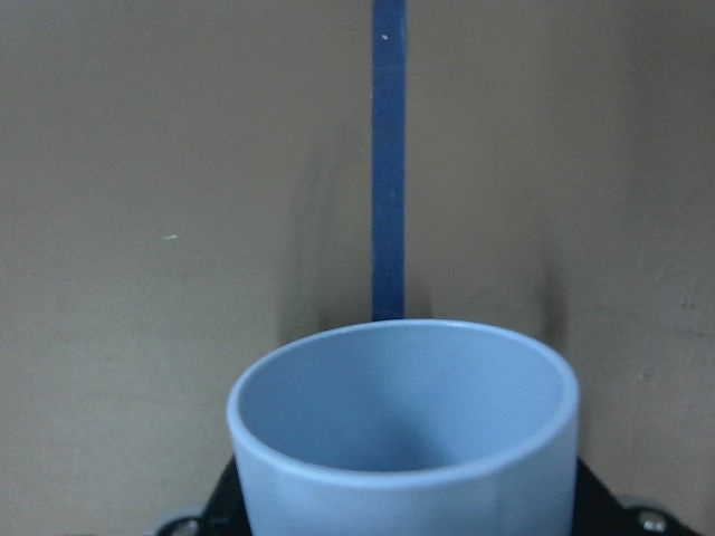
### Let me know the depth of the surface at 638,372.
1: 165 mm
2: 38 mm
3: 341 mm
4: 79 mm
1

### Tell me the distance from the viewpoint to the surface at 687,403.
1: 166 mm
2: 118 mm
1

### For this image, is the camera closer to the surface at 685,485 or not, when compared with the surface at 489,377?
1: Yes
2: No
2

### The surface at 287,414 or the surface at 111,497: which one is nearer the camera?
1: the surface at 287,414
2: the surface at 111,497
1

### Give me the depth of the surface at 279,207.
1: 685 mm
2: 158 mm
3: 329 mm
4: 76 mm
2

